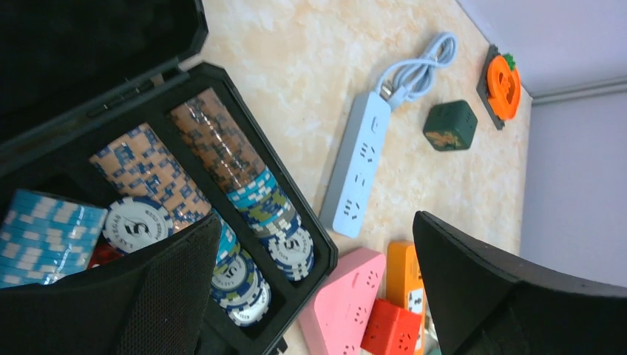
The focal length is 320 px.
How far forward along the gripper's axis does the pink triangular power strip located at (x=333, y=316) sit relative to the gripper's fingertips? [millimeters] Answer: 18
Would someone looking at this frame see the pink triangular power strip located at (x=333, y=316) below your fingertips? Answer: yes
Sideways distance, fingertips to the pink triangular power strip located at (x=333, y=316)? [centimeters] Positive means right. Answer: 1.5
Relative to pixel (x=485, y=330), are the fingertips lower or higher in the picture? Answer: higher
